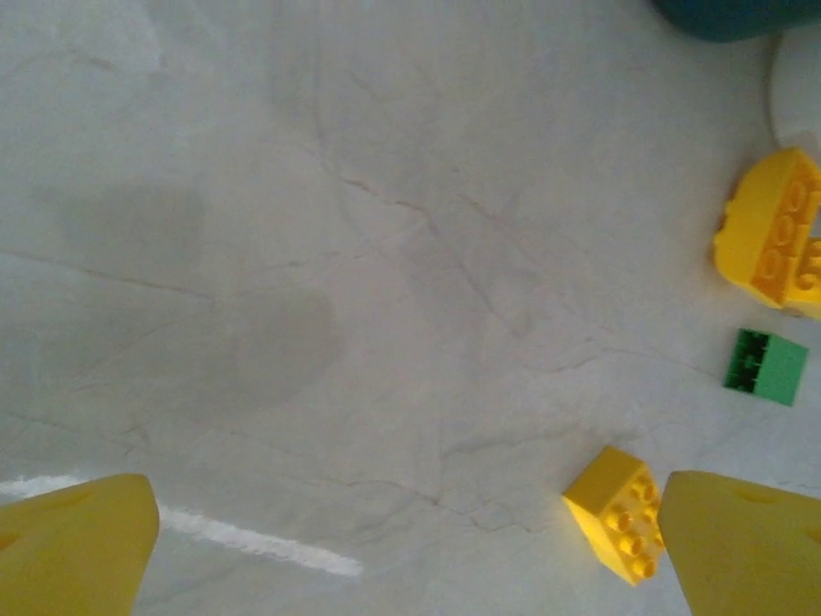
Does the green lego at (767, 362) measure wider than 4.9 cm across? -> No.
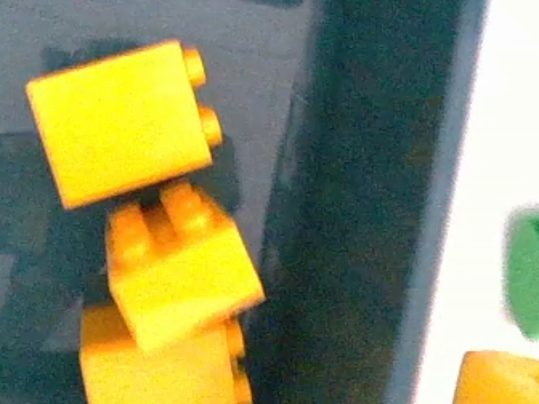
Does the yellow brick at (122, 122) measure wider than 2 cm across? -> Yes.
